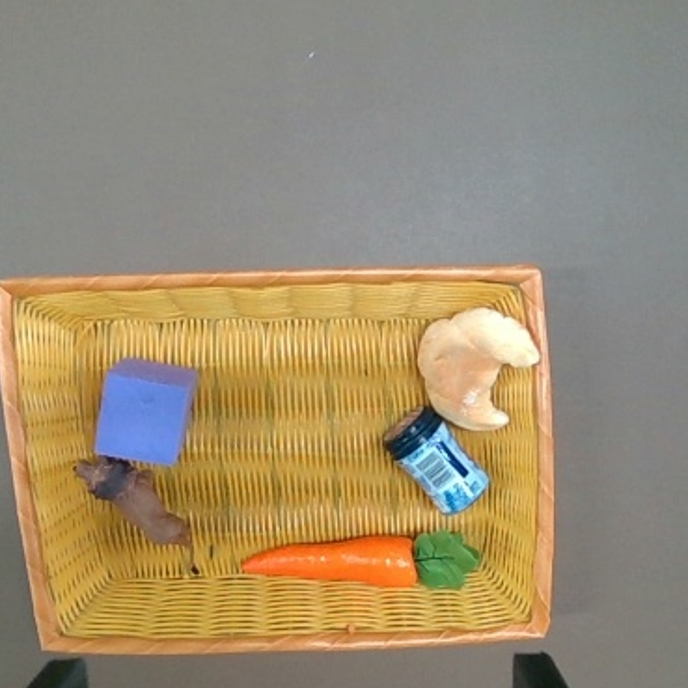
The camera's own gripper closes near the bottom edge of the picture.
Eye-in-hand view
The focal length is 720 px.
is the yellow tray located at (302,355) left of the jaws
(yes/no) Yes
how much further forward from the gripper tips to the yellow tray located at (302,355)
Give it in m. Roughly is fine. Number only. 0.42
